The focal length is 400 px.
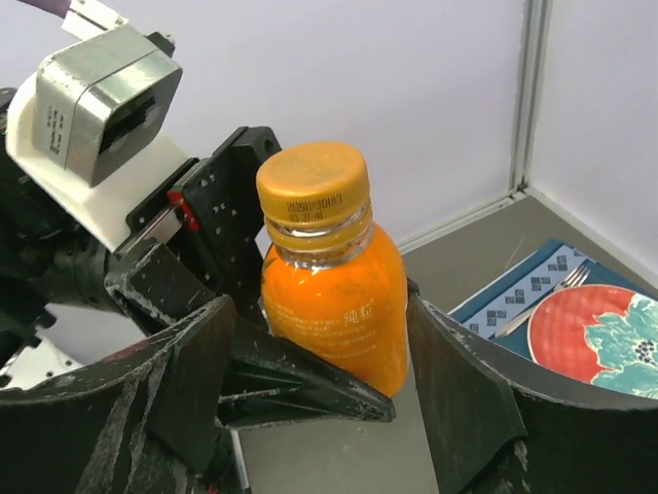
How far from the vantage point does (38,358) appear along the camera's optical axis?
16.64 inches

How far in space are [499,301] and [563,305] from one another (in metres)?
0.10

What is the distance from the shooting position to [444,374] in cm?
10.2

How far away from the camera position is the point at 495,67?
70.7 centimetres

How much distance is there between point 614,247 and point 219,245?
2.538 ft

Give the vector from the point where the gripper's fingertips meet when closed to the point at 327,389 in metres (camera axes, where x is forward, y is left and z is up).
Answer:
(0.011, -0.003, -0.035)

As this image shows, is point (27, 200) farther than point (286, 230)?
Yes

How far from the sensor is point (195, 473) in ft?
0.35

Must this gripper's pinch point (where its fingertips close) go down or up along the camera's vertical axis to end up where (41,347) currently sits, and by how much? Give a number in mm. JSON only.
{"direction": "down", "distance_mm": 85}

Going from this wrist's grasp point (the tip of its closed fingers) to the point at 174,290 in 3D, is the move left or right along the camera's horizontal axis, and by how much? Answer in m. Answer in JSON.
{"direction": "left", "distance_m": 0.049}

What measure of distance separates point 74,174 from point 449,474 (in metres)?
0.14

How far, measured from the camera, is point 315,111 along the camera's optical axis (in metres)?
0.65

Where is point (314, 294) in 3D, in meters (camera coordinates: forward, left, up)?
(0.147, 0.005, -0.016)

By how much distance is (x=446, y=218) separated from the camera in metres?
0.90

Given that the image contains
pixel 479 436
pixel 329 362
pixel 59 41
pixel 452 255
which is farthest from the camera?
pixel 452 255

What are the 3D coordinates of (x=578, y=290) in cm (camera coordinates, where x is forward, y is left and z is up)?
(64.4, -40.3, -6.5)

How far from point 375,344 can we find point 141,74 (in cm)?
12.4

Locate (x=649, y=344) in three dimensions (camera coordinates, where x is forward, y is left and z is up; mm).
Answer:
(570, -459, -134)

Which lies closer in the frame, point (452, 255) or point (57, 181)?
point (57, 181)

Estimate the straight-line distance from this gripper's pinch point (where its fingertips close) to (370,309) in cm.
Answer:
1.9

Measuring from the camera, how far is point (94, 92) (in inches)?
4.41

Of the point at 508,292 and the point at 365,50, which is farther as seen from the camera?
the point at 508,292

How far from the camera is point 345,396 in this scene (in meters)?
0.16

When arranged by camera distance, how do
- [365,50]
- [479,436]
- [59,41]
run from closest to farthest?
[479,436] < [59,41] < [365,50]

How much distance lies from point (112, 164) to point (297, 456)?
56.4 cm

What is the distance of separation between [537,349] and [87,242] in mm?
607

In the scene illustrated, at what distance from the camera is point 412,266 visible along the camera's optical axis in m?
0.79
